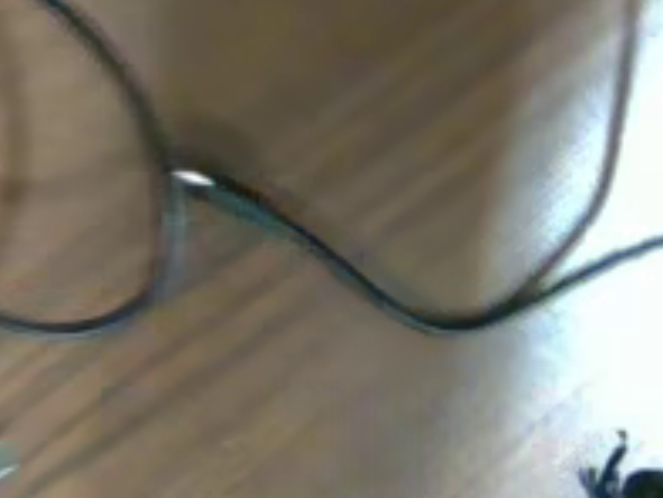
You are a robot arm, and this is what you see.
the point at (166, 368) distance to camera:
26.4 centimeters.
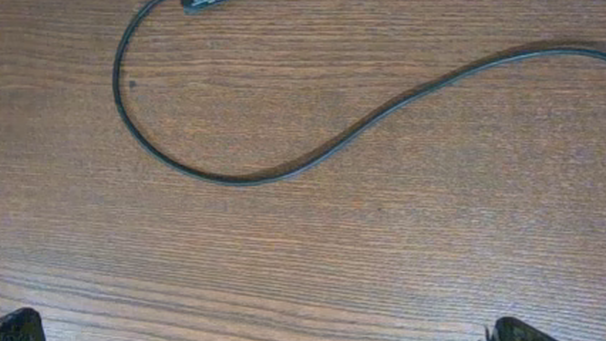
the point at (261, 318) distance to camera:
29.8 centimeters.
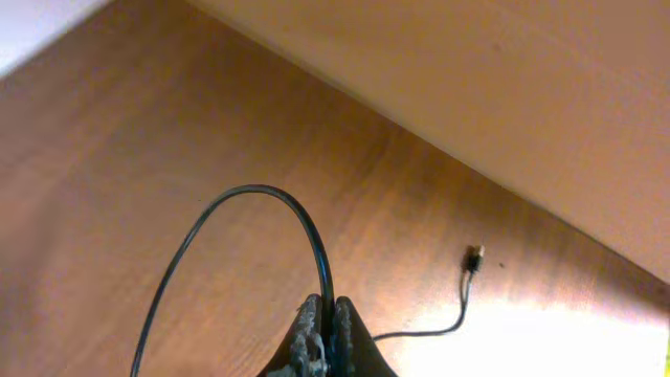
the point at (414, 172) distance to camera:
41.7 centimeters.
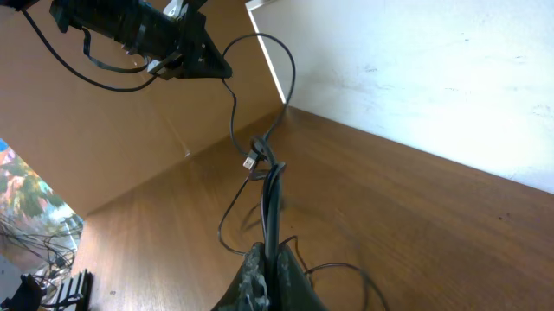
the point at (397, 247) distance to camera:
42.6 centimeters.
